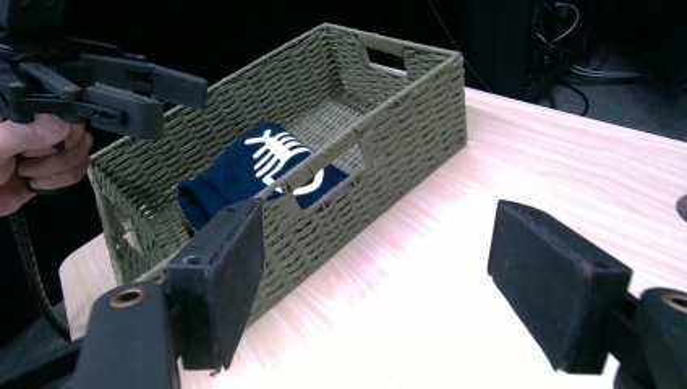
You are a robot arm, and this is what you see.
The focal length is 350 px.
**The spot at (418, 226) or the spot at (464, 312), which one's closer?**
the spot at (464, 312)

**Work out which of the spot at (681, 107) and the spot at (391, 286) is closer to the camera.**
the spot at (391, 286)

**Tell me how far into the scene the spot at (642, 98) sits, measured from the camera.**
137.3 cm

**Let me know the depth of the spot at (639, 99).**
137.2 cm

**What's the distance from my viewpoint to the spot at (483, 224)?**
35.8 cm

